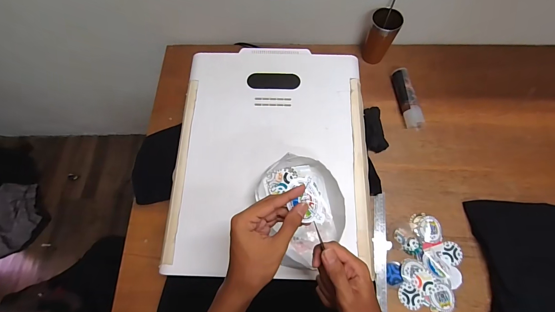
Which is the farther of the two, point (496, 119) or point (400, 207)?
point (496, 119)

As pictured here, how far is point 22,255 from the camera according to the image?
4.718ft

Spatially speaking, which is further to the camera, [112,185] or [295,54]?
[112,185]

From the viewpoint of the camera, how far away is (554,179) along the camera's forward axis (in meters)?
0.741

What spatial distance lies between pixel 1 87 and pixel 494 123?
2223 millimetres

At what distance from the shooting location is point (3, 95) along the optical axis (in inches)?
60.73

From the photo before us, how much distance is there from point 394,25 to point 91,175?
66.74 inches

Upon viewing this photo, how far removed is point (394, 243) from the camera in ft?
2.229

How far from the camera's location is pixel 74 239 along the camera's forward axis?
4.701 feet

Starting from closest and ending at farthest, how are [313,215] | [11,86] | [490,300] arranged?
[313,215]
[490,300]
[11,86]

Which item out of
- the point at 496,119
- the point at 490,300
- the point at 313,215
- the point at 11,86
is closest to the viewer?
the point at 313,215

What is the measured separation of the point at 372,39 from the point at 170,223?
28.46 inches

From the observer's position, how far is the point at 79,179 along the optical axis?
62.75 inches

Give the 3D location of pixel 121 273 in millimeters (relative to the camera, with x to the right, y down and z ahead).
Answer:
(-368, 275, 657)

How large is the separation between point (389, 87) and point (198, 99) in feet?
1.841

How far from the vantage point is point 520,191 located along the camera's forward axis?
73.3 centimetres

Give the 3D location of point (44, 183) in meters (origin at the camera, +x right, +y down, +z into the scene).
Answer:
(-1.329, 0.154, 1.593)

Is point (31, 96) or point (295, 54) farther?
point (31, 96)

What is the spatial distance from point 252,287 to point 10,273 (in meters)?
1.772

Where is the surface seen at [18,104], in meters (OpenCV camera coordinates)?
(-1.478, -0.294, 1.595)

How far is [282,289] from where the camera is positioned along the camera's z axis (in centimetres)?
68.0

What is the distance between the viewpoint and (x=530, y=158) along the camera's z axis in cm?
75.5

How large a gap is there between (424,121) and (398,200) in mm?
243
